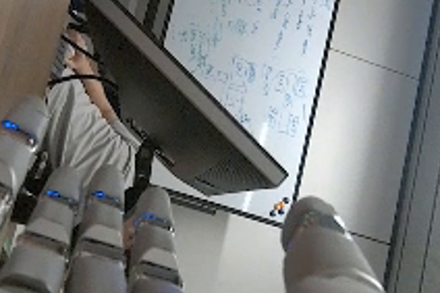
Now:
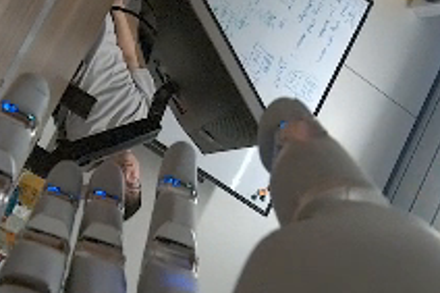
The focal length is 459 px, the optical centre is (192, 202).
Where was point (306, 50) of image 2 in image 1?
[287, 47]
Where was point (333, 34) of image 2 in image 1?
[311, 22]
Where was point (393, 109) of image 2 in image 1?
[392, 78]
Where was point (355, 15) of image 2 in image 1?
out of view
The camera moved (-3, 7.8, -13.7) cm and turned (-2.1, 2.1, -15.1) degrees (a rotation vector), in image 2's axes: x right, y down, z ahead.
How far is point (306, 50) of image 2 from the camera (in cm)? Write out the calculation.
In image 1: (287, 47)
Lens distortion: small, but non-square pixels can throw off triangulation
Depth ≈ 226.3 cm
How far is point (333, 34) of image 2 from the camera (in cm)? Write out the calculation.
In image 1: (311, 22)
Lens distortion: small, but non-square pixels can throw off triangulation
Depth ≈ 228.3 cm
